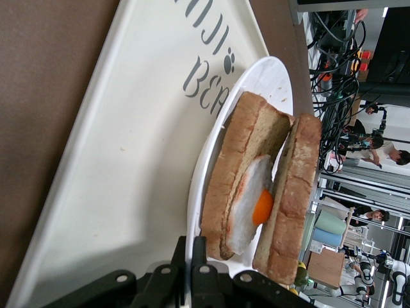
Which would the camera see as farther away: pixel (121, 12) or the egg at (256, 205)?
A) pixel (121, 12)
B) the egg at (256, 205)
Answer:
B
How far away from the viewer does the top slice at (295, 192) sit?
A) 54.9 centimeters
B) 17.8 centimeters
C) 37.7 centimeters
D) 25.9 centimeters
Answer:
B
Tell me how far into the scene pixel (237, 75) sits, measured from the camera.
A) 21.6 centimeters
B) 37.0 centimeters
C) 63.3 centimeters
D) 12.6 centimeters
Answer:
A
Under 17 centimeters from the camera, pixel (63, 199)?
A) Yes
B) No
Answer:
A
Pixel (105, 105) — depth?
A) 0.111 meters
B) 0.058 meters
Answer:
A
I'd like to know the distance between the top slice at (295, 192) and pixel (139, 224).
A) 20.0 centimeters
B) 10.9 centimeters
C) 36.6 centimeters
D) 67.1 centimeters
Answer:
B
